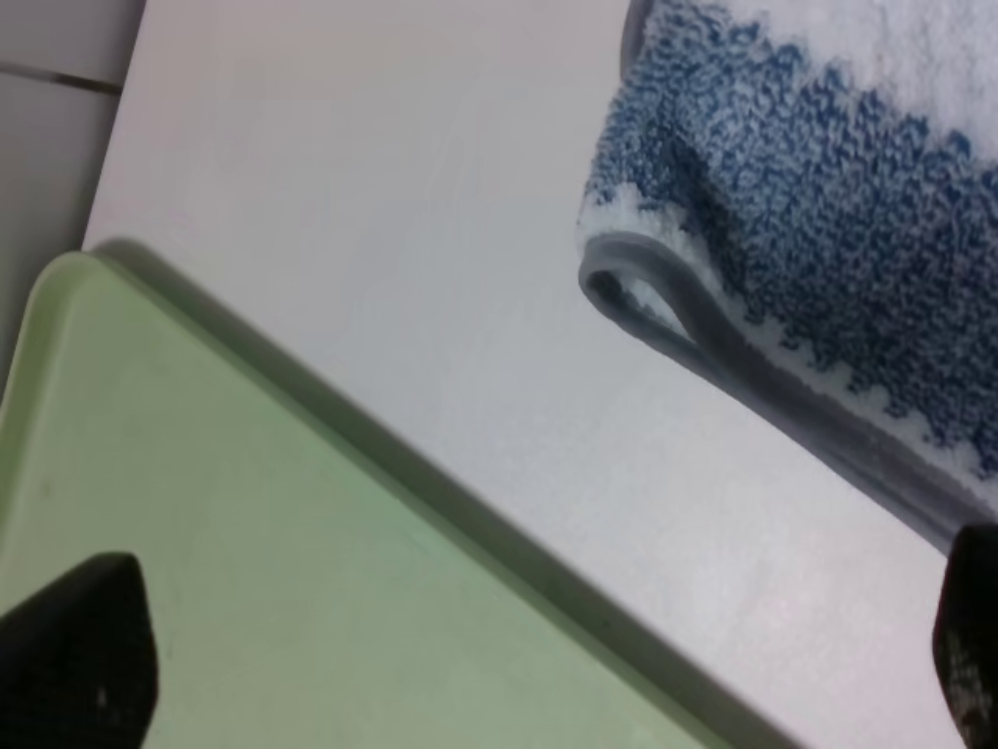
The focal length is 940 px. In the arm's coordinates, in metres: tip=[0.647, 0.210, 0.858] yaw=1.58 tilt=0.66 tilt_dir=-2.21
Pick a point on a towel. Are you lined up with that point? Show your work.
Towel: pixel (811, 429)
Spot straight below the gripper: (764, 506)
Error right in the image ≈ 0.019 m
Error up in the image ≈ 0.020 m
Image right, in the arm's axes = (cos(yaw), sin(yaw)) = (cos(1.58), sin(1.58)) = (-0.009, 1.000)
Image up, in the arm's axes = (-sin(yaw), cos(yaw)) = (-1.000, -0.009)
Move = error right × image right + error up × image up = 0.019 × (-0.009, 1.000) + 0.020 × (-1.000, -0.009) = (-0.020, 0.019) m
Target = tip + move = (0.647, 0.210) + (-0.020, 0.019) = (0.627, 0.229) m
Length of the move = √((-0.020)² + 0.019²) = 0.028 m
Lined up (within 0.02 m)? 0.028 ≥ 0.02, so no
